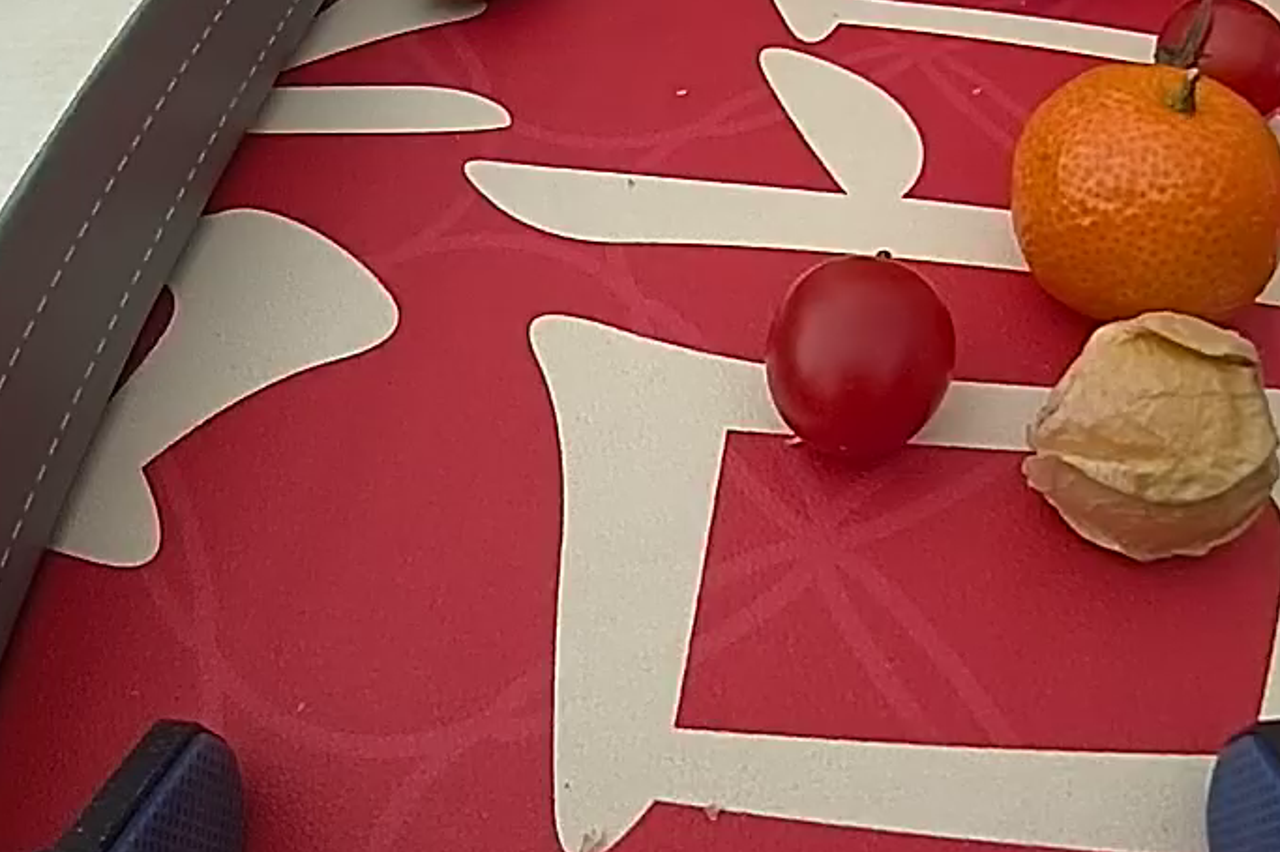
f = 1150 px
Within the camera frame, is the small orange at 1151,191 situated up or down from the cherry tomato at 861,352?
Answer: Up.
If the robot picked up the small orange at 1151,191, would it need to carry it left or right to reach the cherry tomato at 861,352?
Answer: Left.
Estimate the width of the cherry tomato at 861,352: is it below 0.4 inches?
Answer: No.
